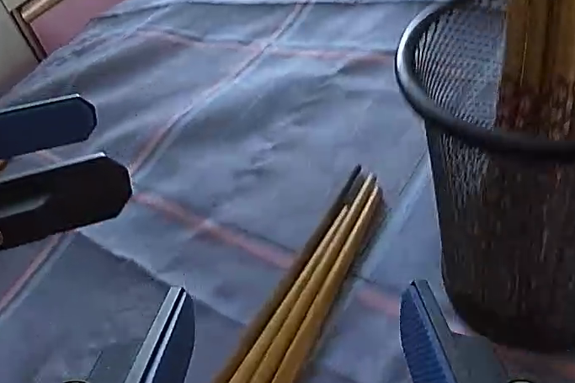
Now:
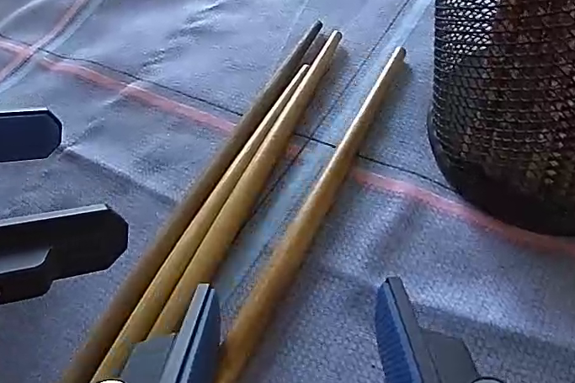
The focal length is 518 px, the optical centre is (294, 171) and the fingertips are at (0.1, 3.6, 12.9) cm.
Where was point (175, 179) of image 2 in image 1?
[243, 307]
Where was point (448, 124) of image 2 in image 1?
[451, 266]
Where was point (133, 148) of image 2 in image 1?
[209, 279]
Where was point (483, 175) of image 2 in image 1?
[479, 306]
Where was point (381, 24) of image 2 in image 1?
[411, 163]
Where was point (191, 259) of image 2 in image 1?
[253, 375]
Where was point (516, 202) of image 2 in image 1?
[506, 328]
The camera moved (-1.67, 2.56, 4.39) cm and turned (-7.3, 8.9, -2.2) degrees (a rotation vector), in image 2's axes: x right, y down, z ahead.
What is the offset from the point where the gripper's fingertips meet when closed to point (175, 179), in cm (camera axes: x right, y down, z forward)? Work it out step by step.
In image 1: (243, 307)
Lens distortion: too large to triangulate
Depth ≈ 16.5 cm
Right of the camera = (x − centre x) × depth / focal length = (175 − 294) × 16.5 / 518 = -3.8 cm
Down from the camera = (y − centre y) × depth / focal length = (179 − 171) × 16.5 / 518 = 0.3 cm
Offset = (right, down, depth) − fingertips = (-3.8, 0.3, 16.5) − (0.1, 3.6, 12.9) = (-3.9, -3.3, 3.6) cm
Between the fingers? no
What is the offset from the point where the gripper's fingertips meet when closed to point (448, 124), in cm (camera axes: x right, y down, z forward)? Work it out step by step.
In image 1: (451, 266)
Lens distortion: small
Without the rotation = (451, 266) rotated by (7.3, -8.9, 2.2) degrees = (362, 201)
Parallax in x = 362 − 448 = -86 px
Pixels from centre = 362 − 294 = 68 px
Depth = (focal length × move right − pixels from centre × move ahead) / parallax = (518 × (-1.67) − 68 × 4.39) / (-86) = (-865.06 − 298.52) / (-86) = -1163.58 / (-86) = 13.5 cm
Right of the camera = (x − centre x) × depth / focal length = (448 − 294) × 13.5 / 518 = 4.0 cm
Down from the camera = (y − centre y) × depth / focal length = (124 − 171) × 13.5 / 518 = -1.2 cm
Offset = (right, down, depth) − fingertips = (4.0, -1.2, 13.5) − (0.1, 3.6, 12.9) = (3.9, -4.8, 0.6) cm
Between the fingers? no
